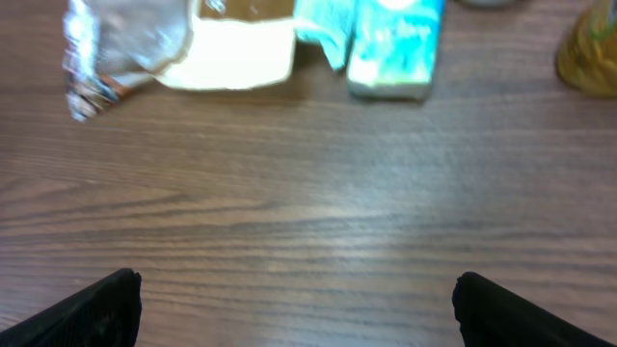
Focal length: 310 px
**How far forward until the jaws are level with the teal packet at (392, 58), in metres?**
0.127

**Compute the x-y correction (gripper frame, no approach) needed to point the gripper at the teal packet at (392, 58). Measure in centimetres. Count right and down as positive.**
[5.2, -5.6]

